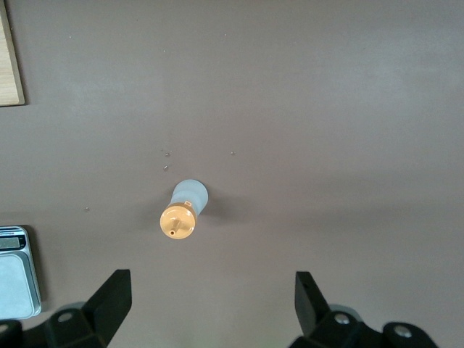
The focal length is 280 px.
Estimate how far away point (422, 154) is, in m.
0.565
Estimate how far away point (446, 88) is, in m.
0.543
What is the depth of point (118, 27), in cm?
51.7
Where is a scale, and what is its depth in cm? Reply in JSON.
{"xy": [19, 296], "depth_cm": 57.5}
